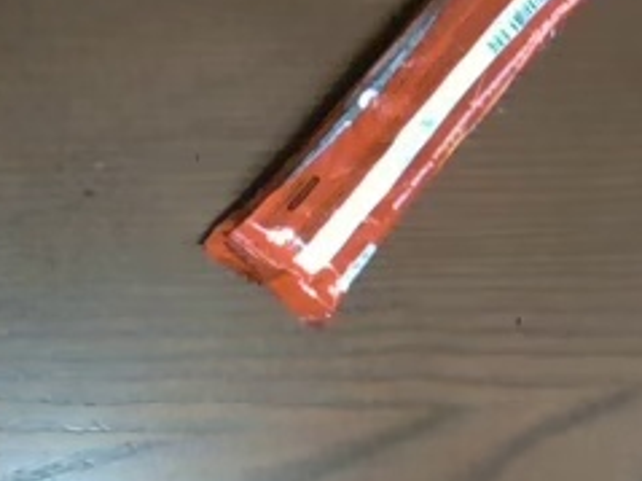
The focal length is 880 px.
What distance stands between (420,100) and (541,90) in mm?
63

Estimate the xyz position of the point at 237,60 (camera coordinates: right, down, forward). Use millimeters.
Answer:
(-30, -62, 304)

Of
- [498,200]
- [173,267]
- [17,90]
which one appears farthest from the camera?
[498,200]

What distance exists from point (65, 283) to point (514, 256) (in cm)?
17.1

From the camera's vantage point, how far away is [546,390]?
1.191 ft

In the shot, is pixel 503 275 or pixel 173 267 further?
pixel 503 275

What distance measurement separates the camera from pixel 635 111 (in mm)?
367

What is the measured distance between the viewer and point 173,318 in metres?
0.302

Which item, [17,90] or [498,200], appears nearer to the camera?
[17,90]

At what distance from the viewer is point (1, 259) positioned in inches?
10.91

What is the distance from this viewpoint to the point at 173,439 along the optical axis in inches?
12.02

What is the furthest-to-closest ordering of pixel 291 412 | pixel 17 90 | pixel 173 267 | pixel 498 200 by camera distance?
pixel 498 200
pixel 291 412
pixel 173 267
pixel 17 90

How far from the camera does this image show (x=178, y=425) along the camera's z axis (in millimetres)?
306

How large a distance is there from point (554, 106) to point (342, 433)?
0.146m

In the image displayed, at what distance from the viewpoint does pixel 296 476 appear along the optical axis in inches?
12.79

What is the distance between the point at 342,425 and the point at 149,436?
0.074m

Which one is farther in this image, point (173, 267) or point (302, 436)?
point (302, 436)

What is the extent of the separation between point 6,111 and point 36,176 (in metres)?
0.023

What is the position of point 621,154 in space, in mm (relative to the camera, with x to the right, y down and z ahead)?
(112, -32, 367)

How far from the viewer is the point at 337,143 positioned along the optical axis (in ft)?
0.990

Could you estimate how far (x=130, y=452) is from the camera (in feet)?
0.982

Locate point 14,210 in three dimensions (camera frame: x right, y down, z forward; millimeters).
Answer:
(-101, -10, 278)

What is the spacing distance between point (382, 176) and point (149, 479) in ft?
0.438
